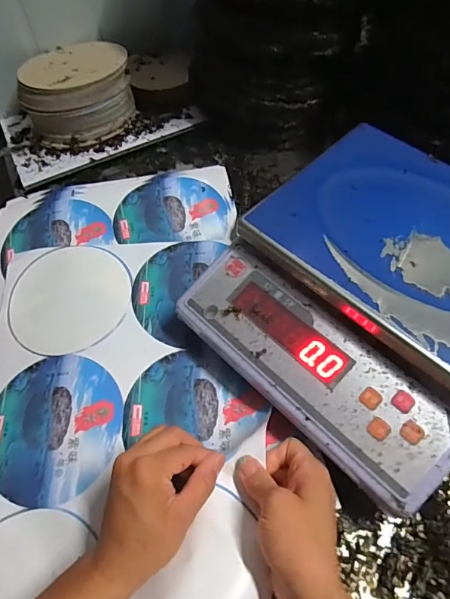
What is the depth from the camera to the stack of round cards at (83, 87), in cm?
64.2
